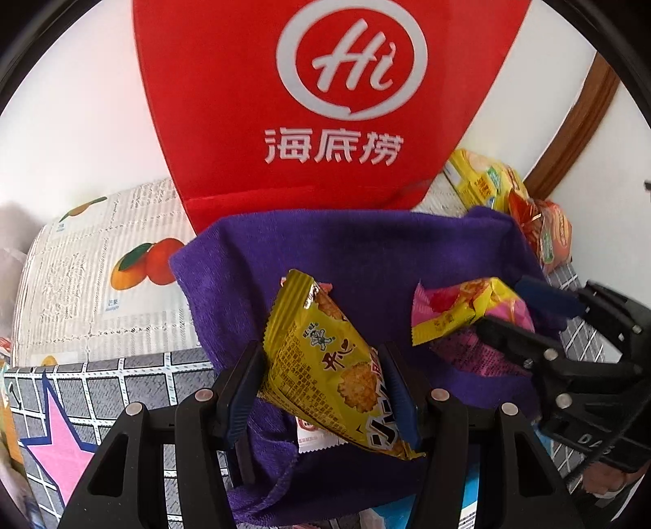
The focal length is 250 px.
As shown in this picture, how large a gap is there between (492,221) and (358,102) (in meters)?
0.207

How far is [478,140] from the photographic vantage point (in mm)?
301

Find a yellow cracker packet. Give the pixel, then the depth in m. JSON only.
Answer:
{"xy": [338, 366], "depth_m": 0.088}

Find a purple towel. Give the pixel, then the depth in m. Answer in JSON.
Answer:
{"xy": [366, 252], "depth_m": 0.206}

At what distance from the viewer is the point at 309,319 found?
9.0 cm

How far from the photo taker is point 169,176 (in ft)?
0.773

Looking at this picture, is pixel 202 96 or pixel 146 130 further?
pixel 146 130

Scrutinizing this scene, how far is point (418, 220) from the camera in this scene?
0.680ft

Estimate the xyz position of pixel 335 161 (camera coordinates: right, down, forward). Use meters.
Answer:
(0.010, -0.085, 0.161)

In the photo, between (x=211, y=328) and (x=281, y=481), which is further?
(x=211, y=328)

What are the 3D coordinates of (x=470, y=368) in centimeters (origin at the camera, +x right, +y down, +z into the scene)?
(9.5, 5.4, 13.1)

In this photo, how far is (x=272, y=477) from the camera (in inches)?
4.35

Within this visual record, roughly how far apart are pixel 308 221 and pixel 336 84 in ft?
0.340

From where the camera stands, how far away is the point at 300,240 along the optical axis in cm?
18.9

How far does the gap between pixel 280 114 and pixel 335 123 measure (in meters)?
0.034

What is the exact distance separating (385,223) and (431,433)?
17.1 centimetres

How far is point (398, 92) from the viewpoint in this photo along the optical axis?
0.367 ft

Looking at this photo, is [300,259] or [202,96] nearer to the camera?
[202,96]

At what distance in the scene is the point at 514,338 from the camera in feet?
0.318
